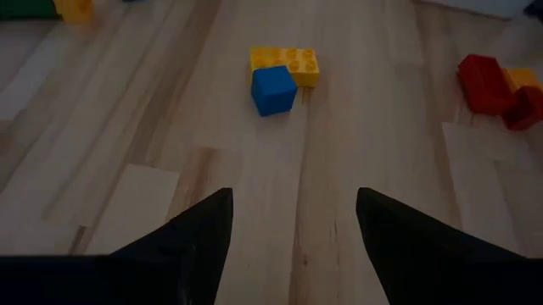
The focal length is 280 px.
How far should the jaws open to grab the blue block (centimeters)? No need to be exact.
The width across the blue block works out to 4 cm.
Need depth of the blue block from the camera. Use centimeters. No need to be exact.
From the lens, the blue block is about 23 cm away.
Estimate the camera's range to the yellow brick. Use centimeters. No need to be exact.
In this image, the depth of the yellow brick is roughly 26 cm.
